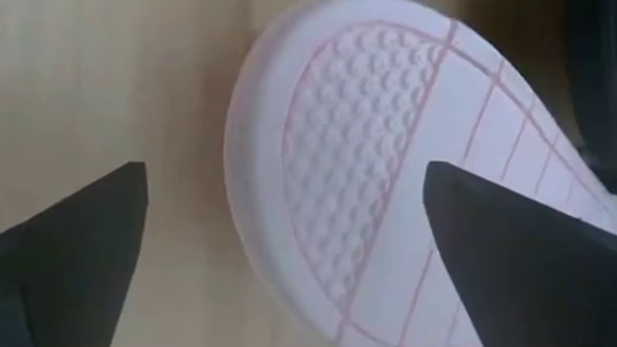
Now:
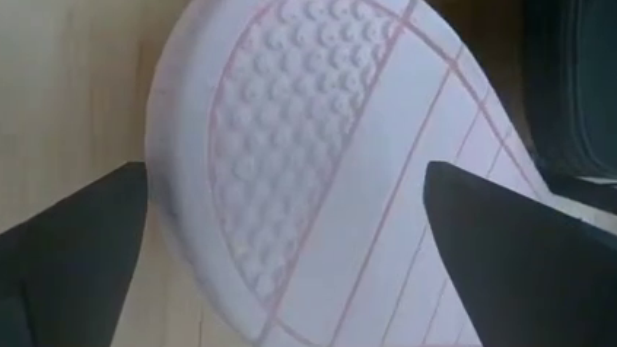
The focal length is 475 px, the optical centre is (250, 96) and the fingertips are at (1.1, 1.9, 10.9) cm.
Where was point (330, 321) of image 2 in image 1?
[398, 322]
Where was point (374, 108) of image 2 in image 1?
[425, 124]
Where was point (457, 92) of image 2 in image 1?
[502, 103]
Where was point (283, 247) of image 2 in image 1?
[351, 254]
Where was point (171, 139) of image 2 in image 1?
[249, 166]
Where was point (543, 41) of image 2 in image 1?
[586, 43]
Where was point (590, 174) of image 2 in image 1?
out of view
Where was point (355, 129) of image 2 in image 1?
[408, 144]
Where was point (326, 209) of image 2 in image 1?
[387, 218]
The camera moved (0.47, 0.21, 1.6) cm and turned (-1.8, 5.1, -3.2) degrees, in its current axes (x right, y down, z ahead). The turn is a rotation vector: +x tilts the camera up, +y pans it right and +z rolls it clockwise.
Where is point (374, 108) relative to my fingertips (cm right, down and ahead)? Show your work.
Same point in image 1: (425, 124)
Lens distortion: small
With the camera's turn undone = (425, 124) rotated by (1.8, -5.1, 3.2) degrees = (377, 117)
Shift in y = 117 − 108 = 9 px, too small to triangulate
Depth ≈ 12.1 cm
Right of the camera = (x − centre x) × depth ÷ focal length = (374 − 250) × 12.1 ÷ 475 = 3.2 cm
Down from the camera = (y − centre y) × depth ÷ focal length = (108 − 96) × 12.1 ÷ 475 = 0.3 cm
Offset = (right, down, depth) − fingertips = (3.2, 0.3, 12.1) − (1.1, 1.9, 10.9) = (2.1, -1.6, 1.2) cm
Between the fingers? no
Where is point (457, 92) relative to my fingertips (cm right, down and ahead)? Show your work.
Same point in image 1: (502, 103)
Lens distortion: small
With the camera's turn undone = (502, 103) rotated by (1.8, -5.1, 3.2) degrees = (450, 100)
Shift in y = 100 − 92 = 8 px, too small to triangulate
Depth ≈ 13.7 cm
Right of the camera = (x − centre x) × depth ÷ focal length = (457 − 250) × 13.7 ÷ 475 = 6.0 cm
Down from the camera = (y − centre y) × depth ÷ focal length = (92 − 96) × 13.7 ÷ 475 = -0.1 cm
Offset = (right, down, depth) − fingertips = (6.0, -0.1, 13.7) − (1.1, 1.9, 10.9) = (4.9, -2.0, 2.8) cm
Between the fingers? no
